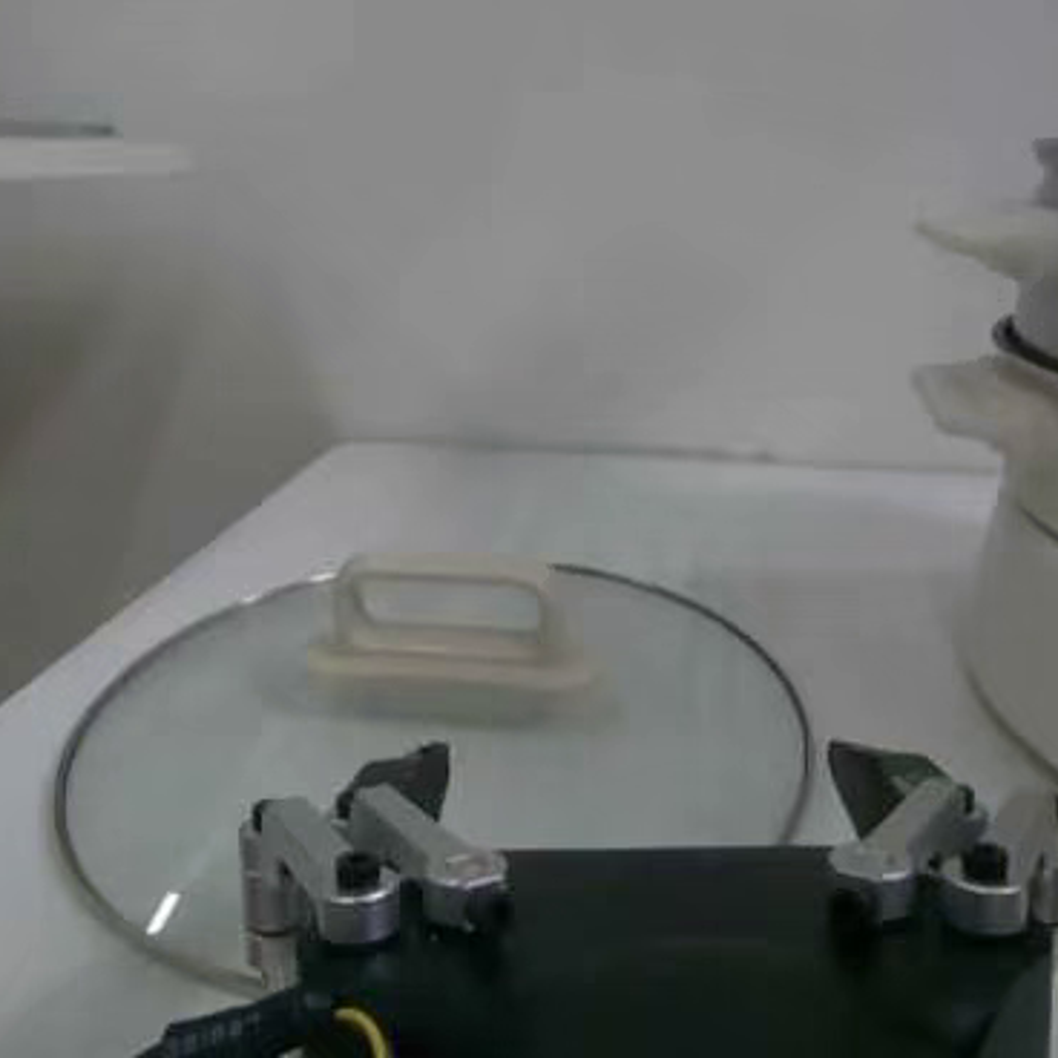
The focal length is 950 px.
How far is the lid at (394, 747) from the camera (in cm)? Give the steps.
Actual size ≈ 28.4 cm
Edges: (62, 839), (760, 647)
Size in the image = sqrt((760 - 62)^2 + (839 - 647)^2) = 724 px
Distance from the camera = focal length * actual size / size in the image = 950 * 28.4 / 724 = 37.3 cm
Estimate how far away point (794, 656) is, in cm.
43.5
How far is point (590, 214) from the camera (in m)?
0.646
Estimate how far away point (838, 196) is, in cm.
62.1
